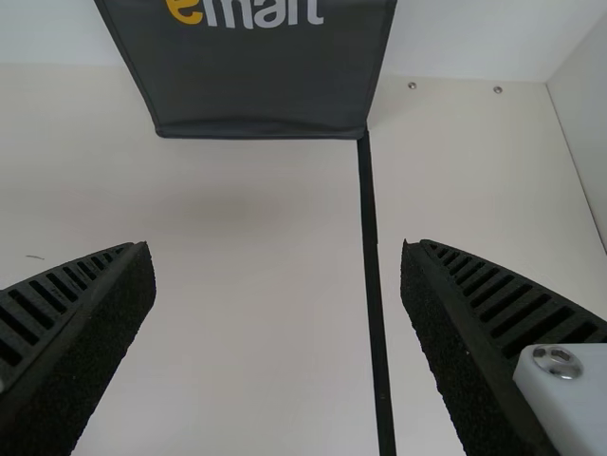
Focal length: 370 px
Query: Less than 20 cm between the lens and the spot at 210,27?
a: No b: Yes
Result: a
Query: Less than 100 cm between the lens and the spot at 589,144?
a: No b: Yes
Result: b
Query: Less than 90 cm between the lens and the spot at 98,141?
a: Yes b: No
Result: a
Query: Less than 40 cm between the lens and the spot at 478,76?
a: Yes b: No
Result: b
